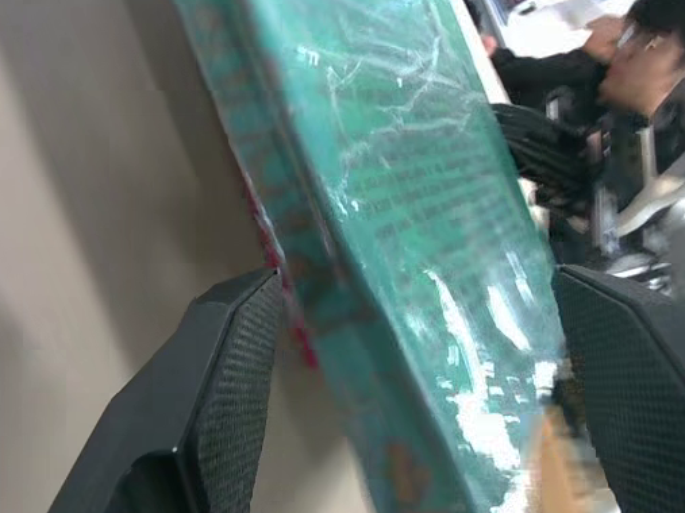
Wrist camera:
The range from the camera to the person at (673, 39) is 87.9 cm.
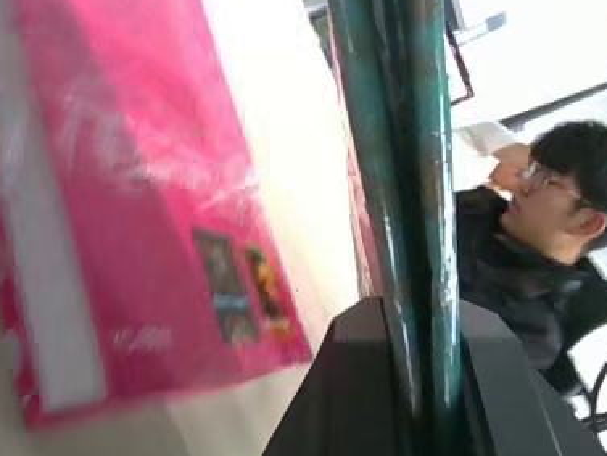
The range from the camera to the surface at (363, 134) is 6.4 cm.
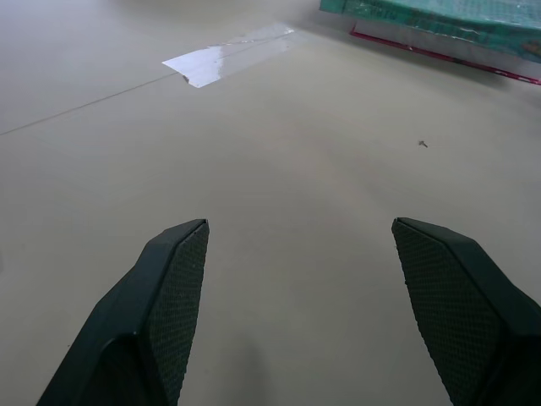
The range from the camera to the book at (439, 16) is 31.2 cm.
